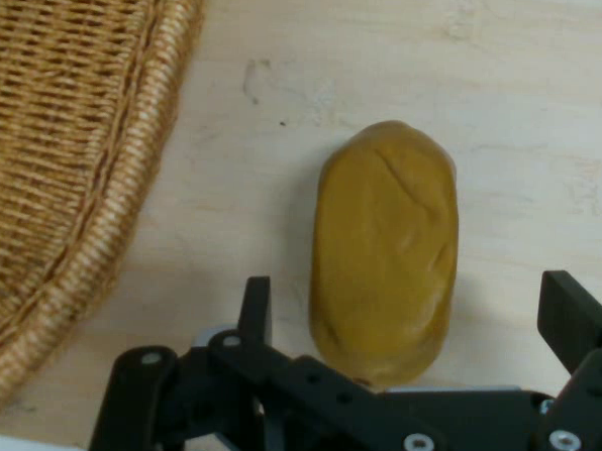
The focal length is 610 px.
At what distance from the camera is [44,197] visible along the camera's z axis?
251mm

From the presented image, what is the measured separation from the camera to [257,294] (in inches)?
6.55

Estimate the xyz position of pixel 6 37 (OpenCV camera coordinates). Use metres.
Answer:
(-0.129, -0.083, 0.271)

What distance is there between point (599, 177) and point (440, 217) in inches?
3.79

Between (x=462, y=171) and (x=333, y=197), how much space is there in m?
0.078

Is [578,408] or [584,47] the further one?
[584,47]

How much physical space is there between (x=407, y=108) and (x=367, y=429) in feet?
0.617

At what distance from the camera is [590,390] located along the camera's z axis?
10.8cm

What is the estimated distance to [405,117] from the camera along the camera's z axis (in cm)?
26.2

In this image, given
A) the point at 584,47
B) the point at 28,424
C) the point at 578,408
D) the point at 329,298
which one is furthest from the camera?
the point at 584,47

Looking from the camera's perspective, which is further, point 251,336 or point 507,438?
point 251,336

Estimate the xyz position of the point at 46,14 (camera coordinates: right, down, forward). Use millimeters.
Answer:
(-112, -94, 273)

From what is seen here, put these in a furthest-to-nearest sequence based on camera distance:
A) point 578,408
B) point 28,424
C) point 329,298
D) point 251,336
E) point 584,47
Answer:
point 584,47
point 28,424
point 329,298
point 251,336
point 578,408

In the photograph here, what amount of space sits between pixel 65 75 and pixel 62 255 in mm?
79

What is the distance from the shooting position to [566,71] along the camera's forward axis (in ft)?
0.868

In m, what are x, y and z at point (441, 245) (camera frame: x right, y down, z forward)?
(0.044, 0.006, 0.191)

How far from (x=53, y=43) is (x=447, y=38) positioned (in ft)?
0.567

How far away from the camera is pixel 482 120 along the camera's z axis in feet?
0.852

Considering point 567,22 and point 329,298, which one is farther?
point 567,22

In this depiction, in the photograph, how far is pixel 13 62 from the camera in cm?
26.8

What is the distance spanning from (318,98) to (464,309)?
108mm

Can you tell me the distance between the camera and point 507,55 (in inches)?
10.56

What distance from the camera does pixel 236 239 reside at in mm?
249
